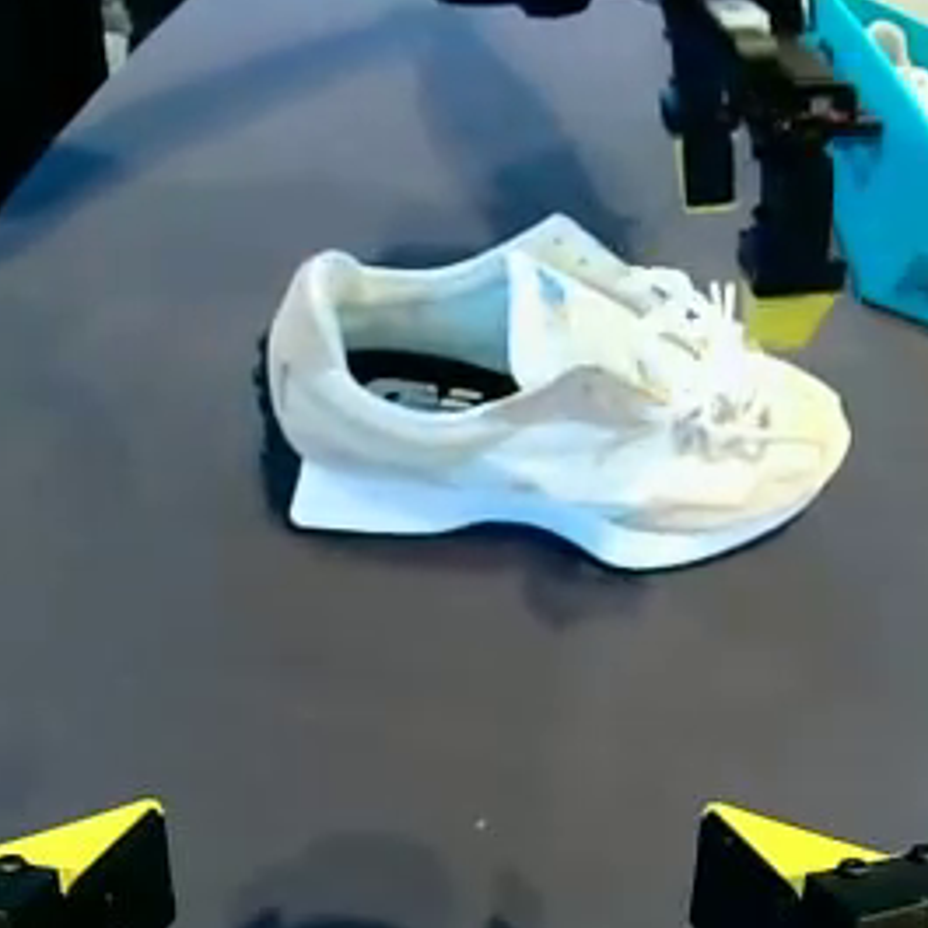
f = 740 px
Side to side, the width of the shoe is about 132 millimetres.
Checking the insole against the shoe, the one with less depth is the shoe.
In the real scene, the shoe at (x=551, y=386) and the insole at (x=411, y=379) are separated by 92 millimetres, point to point.
